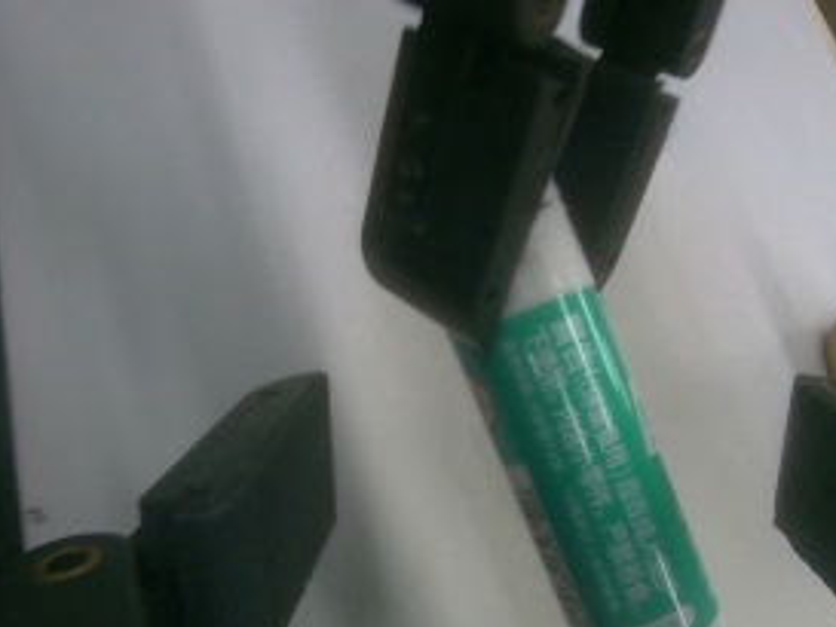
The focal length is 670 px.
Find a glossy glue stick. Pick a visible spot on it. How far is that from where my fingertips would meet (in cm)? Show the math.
Where the fingertips would meet: at (547, 405), depth ~ 11.2 cm
Glossy glue stick: at (546, 374), depth ~ 9.8 cm
Forward = object depth - fingertip depth = 9.8 - 11.2 = -1.4 cm
Right of the fingertips ~ -0.1 cm
Down from the fingertips ~ -0.5 cm
Distance = sqrt(forward**2 + right**2 + down**2) = sqrt((-1.4)**2 + (-0.1)**2 + (-0.5)**2) = 1.5 cm
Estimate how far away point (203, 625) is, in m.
0.06
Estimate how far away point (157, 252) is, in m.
0.15
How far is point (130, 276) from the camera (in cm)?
14.7
